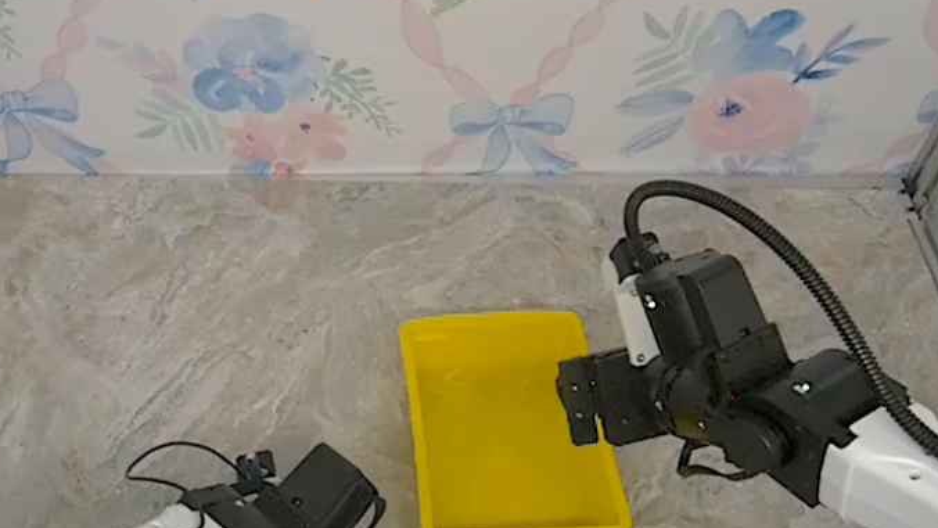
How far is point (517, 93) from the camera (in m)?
1.170
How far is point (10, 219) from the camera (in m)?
1.198
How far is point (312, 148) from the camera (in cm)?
122.9
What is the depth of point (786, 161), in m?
1.243
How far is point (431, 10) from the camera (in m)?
1.087
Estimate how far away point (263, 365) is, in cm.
106.6
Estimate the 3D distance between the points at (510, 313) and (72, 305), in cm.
47.1
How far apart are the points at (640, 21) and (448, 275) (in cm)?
33.9
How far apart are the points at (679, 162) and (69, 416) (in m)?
0.758
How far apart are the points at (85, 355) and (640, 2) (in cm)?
68.5
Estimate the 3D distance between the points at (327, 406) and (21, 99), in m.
0.507
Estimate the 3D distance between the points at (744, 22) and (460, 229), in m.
0.374
